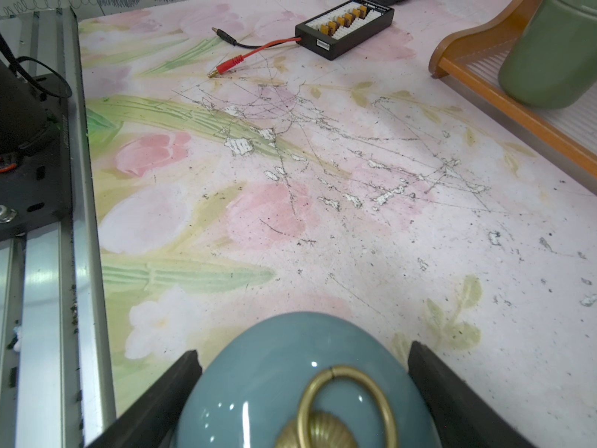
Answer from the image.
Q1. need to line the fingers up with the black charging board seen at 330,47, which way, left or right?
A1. Right

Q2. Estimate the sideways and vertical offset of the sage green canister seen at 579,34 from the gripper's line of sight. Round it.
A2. Right: 22 cm / up: 12 cm

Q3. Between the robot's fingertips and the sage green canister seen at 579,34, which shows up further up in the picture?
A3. The sage green canister seen at 579,34

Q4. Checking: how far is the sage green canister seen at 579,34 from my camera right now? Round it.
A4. 20 cm

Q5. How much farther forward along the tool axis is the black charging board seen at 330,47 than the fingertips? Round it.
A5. 31 cm

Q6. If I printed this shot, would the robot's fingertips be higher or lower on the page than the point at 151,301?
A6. Lower

